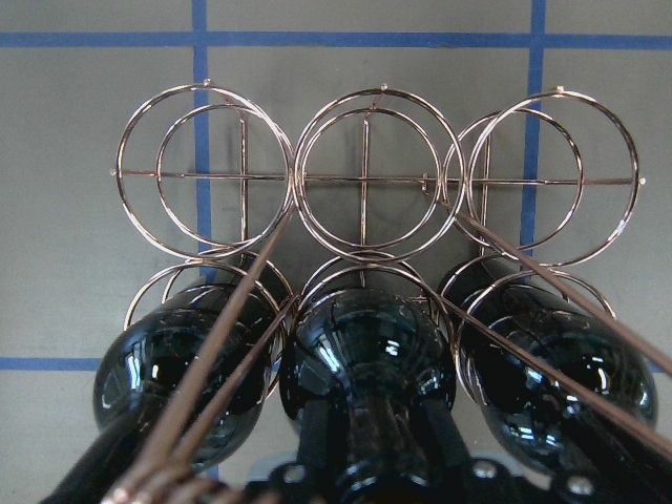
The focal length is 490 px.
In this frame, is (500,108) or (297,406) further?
(500,108)

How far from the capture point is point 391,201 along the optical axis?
1.161 ft

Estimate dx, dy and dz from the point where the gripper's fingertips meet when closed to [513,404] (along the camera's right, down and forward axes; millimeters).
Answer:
(63, 7, 48)

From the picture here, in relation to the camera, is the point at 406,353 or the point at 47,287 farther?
the point at 47,287

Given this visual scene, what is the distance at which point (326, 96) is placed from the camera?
1.126ft

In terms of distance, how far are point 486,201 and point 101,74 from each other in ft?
0.950

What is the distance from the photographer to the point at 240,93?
0.342 meters

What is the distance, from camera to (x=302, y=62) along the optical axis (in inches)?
13.40

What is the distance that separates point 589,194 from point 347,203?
6.97 inches

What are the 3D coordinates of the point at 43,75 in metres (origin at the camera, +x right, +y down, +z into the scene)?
(-0.212, -0.123, 0.342)

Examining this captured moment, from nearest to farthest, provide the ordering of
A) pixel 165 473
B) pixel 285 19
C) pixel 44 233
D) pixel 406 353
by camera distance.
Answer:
pixel 165 473
pixel 406 353
pixel 285 19
pixel 44 233

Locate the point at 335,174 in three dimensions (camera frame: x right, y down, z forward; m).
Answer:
(-0.005, -0.054, 0.351)

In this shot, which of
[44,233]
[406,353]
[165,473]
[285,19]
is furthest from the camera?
[44,233]

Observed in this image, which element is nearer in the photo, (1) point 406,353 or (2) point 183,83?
(1) point 406,353

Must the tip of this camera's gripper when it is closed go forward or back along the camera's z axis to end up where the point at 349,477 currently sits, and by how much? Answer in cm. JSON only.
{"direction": "back", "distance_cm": 4.8}

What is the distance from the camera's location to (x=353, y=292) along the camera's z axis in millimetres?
217

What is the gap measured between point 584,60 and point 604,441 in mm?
277

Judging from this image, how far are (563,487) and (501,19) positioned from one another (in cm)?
32.1

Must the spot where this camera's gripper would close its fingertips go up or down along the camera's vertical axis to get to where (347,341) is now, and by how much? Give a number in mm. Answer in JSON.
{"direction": "up", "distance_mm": 24}

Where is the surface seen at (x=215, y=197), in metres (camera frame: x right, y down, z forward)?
(-0.092, -0.037, 0.354)

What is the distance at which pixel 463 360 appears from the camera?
26.1 centimetres

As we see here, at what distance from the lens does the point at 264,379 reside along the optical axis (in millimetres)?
223

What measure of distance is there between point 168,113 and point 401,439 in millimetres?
298

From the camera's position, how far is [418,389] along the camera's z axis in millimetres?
165

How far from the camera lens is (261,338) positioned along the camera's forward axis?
0.746 ft

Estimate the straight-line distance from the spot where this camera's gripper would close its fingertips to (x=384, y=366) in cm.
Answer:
2.2

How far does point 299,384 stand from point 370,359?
0.097ft
